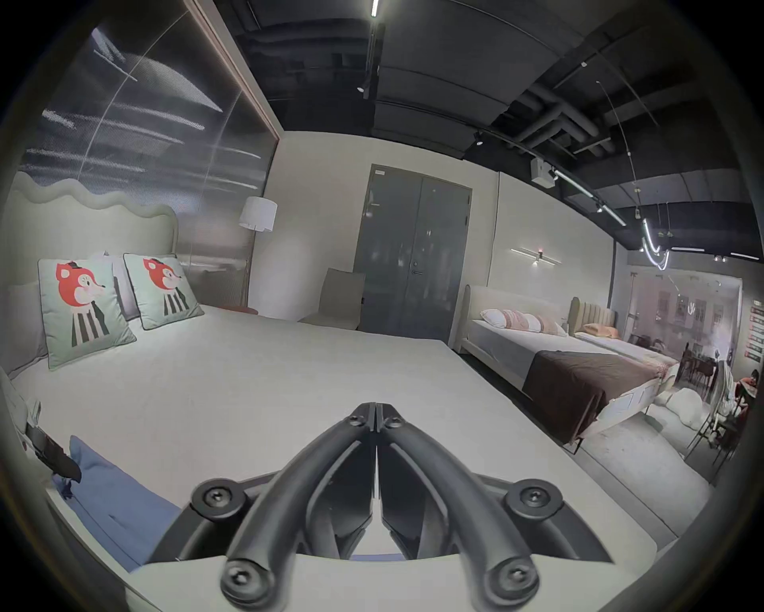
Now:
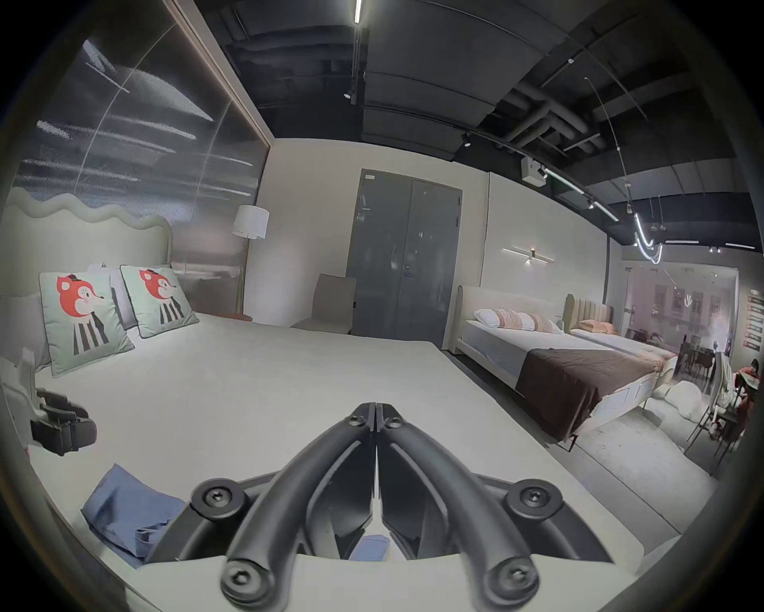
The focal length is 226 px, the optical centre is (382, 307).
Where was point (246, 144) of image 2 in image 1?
[255, 136]
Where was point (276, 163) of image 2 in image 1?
[285, 156]
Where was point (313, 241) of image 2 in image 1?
[321, 235]
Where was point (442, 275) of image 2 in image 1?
[449, 274]
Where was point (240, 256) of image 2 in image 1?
[246, 249]
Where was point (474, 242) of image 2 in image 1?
[482, 242]
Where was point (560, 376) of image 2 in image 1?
[568, 378]
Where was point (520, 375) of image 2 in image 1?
[527, 377]
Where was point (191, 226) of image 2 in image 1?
[197, 216]
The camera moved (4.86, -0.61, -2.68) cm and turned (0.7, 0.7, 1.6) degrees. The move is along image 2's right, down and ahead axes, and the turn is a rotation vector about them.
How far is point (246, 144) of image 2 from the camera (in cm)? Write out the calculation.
Match in image 1: (255, 136)
Lens distortion: too large to triangulate
Depth: about 190.2 cm
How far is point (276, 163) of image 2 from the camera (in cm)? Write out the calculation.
Match in image 1: (285, 156)
Lens distortion: too large to triangulate
Depth: about 250.5 cm
